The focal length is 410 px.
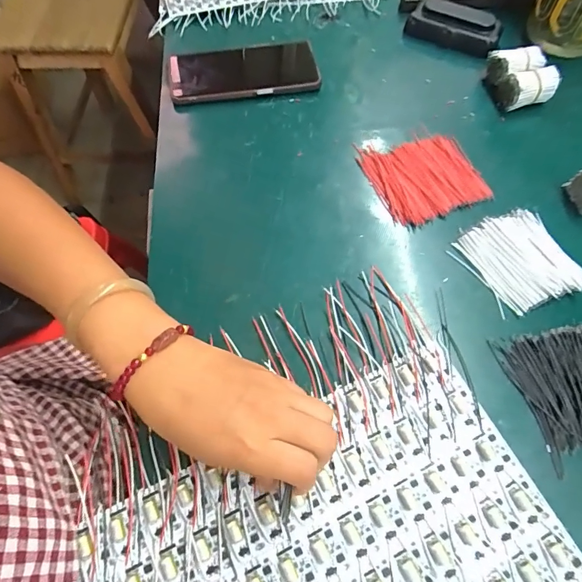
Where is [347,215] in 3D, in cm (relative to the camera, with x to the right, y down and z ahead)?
(5.2, -7.0, 37.9)

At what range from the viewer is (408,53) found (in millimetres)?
470

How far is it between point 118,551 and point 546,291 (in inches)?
14.61

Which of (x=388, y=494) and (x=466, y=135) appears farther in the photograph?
(x=466, y=135)

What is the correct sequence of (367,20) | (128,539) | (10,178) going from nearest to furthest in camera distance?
(128,539), (10,178), (367,20)

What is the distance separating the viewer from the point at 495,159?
0.405 m

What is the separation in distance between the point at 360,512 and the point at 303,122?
14.26 inches

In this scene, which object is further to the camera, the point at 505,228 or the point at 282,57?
the point at 282,57

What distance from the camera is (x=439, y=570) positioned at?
0.851ft

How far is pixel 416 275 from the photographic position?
353 millimetres

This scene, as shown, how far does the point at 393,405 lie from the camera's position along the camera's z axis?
30.5 cm

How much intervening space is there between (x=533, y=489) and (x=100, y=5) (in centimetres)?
137.4

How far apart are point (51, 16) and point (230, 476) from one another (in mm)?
1381

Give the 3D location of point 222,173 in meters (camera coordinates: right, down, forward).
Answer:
(-0.067, -0.115, 0.397)

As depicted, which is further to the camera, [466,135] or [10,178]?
[466,135]

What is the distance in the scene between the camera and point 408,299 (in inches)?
13.49

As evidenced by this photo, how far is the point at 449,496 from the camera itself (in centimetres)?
27.8

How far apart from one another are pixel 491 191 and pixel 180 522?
384mm

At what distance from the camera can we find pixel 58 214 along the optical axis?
1.006 feet

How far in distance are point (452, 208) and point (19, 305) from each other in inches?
27.09

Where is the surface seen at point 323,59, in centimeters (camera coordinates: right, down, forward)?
(3.8, -26.4, 46.3)

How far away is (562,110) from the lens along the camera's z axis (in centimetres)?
43.1

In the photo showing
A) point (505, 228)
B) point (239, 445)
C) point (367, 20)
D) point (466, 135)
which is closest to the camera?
point (239, 445)
